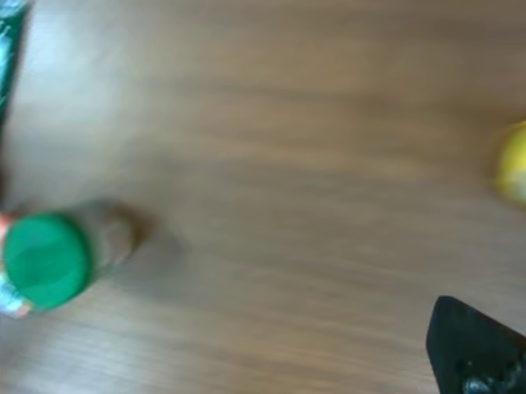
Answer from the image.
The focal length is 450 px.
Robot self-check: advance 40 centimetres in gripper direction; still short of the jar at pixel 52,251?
No.
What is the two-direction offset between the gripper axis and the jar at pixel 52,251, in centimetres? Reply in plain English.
In the end effector's frame, pointing the fingers straight at the jar at pixel 52,251 calls for a shift of 10.7 centimetres left and 11.2 centimetres down.
